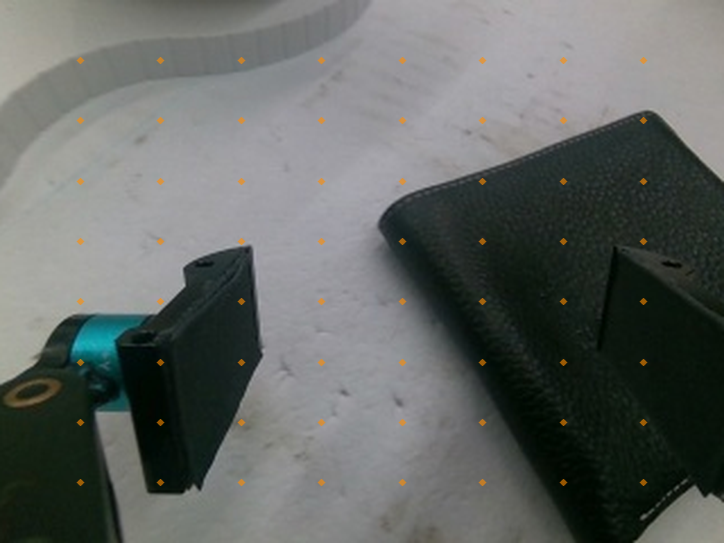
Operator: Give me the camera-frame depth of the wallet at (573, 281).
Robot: 13.0 cm
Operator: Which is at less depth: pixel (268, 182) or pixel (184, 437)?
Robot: pixel (184, 437)
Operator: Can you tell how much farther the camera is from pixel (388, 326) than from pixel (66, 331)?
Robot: 5.5 cm
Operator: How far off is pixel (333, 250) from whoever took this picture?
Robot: 14.9 cm
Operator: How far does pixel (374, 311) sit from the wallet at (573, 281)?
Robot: 5.5 cm
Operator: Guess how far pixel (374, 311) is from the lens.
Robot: 13.9 cm
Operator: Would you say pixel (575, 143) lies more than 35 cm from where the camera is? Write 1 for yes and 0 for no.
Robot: 0
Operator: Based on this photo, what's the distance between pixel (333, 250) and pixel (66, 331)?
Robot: 7.9 cm
